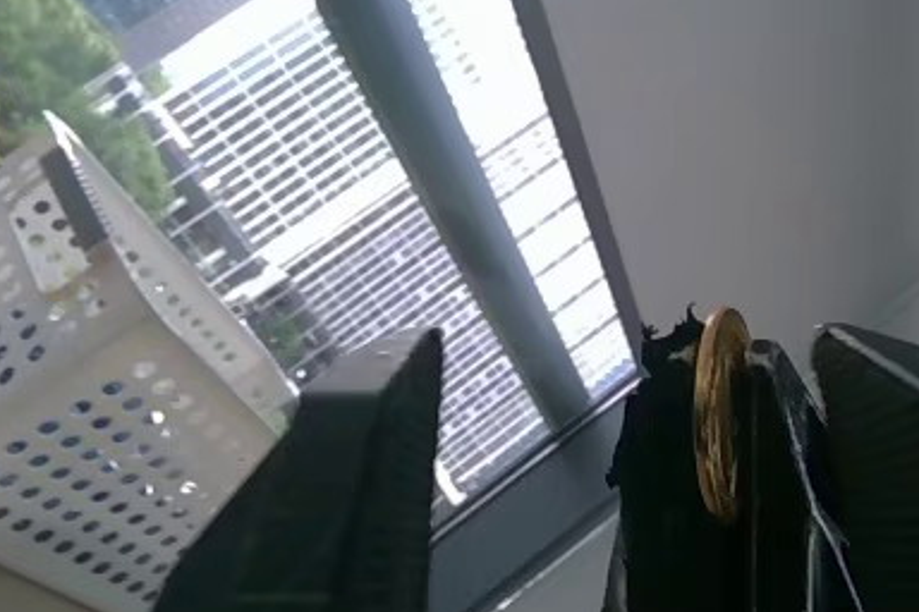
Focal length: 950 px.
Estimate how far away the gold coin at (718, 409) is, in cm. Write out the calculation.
Physical span ≈ 2.2 cm
Endpoints: (712, 511), (725, 309)
Apparent span = √((725 - 712)² + (511 - 309)²) = 202 px
Distance from the camera = focal length · physical span / apparent span = 950 · 2.2 / 202 = 10.3 cm
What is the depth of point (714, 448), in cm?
9.9
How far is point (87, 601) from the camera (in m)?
0.555
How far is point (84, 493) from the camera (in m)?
0.503
